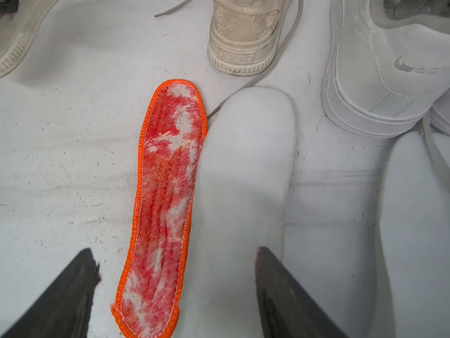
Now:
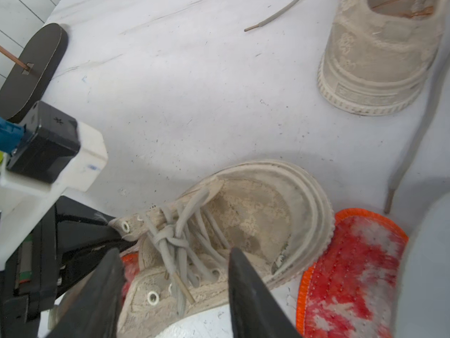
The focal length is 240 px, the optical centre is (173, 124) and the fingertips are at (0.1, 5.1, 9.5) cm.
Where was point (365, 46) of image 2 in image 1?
[230, 12]
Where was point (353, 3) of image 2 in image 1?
out of view
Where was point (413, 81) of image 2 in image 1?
[263, 42]
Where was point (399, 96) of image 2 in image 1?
[256, 55]
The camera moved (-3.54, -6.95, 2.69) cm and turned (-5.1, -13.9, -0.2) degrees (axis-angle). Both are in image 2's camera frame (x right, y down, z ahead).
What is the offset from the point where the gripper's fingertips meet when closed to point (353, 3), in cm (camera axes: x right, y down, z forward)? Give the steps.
Match in image 1: out of view, so can't triangulate
Depth by eye ≈ 19.6 cm
Right of the camera ≈ 14.8 cm
Down from the camera ≈ -9.3 cm
Offset = (right, down, depth) − fingertips = (14.8, -9.3, 19.6) − (0.1, 5.1, 9.5) = (14.7, -14.4, 10.1) cm
Would closing now pinch that exact spot? no
